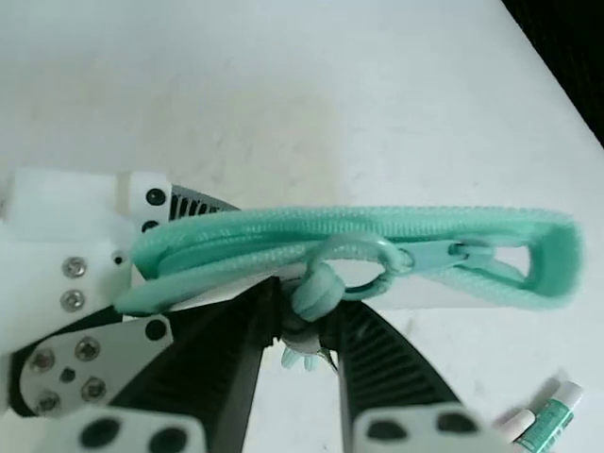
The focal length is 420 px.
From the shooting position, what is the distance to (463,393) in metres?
0.336

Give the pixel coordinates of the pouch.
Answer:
[377, 232]

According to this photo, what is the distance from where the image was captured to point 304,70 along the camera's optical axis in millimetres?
333

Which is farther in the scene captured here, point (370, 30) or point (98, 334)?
point (370, 30)

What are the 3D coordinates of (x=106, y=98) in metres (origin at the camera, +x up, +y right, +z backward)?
(0.089, -0.143, -0.297)

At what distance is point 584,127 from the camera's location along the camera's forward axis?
39.0 centimetres

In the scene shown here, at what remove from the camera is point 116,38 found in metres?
0.303

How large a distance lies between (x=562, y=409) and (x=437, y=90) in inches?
10.83

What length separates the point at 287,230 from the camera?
12.0cm

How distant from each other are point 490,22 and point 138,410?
0.415m

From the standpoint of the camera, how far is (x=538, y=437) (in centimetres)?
32.7

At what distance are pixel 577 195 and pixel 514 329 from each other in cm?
13.4

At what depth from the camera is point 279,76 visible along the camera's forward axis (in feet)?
1.076

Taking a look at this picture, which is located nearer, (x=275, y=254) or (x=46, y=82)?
(x=275, y=254)

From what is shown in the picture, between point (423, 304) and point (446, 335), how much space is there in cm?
3.4

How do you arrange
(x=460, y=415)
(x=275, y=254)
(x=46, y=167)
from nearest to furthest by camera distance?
1. (x=460, y=415)
2. (x=275, y=254)
3. (x=46, y=167)

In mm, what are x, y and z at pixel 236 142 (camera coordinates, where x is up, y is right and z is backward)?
(62, -56, -314)

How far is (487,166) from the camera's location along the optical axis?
1.184 ft
